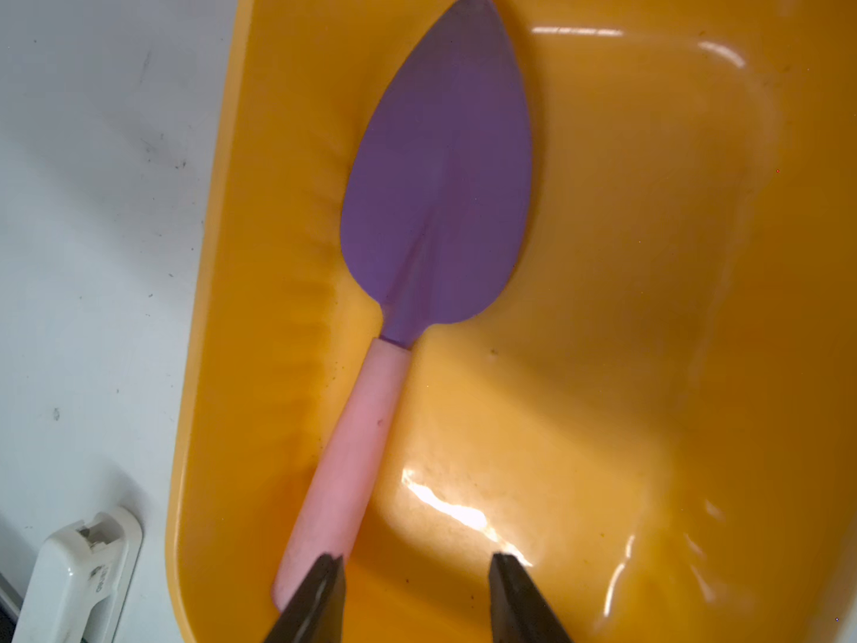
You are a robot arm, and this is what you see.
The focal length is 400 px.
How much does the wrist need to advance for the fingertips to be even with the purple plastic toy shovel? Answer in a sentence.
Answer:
In the pointing direction, the distance still to close between the jaws and the purple plastic toy shovel is 0.093 metres.
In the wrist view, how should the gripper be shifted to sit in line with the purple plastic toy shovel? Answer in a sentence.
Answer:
Centering the claw on the purple plastic toy shovel means moving it 0.011 metres right and 0.072 metres up.
